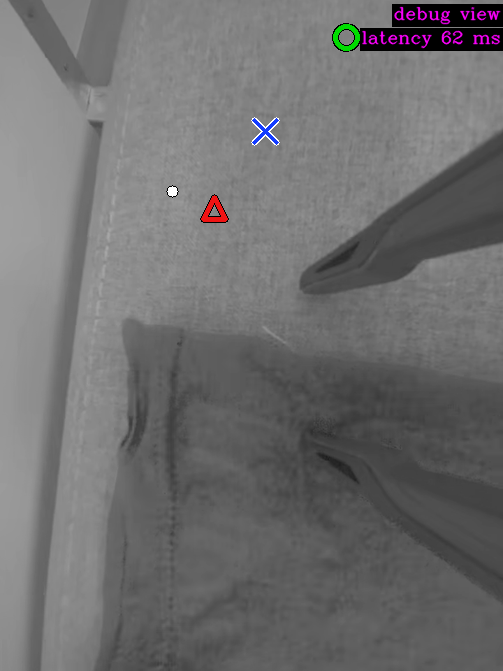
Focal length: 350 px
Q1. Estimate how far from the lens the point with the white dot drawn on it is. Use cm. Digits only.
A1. 14.4

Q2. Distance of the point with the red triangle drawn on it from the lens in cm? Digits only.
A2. 14.1

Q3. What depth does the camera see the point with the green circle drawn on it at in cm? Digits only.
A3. 14.4

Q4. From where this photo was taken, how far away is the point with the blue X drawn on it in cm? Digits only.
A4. 14.3

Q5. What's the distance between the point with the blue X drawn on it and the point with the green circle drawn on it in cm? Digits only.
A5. 4.9

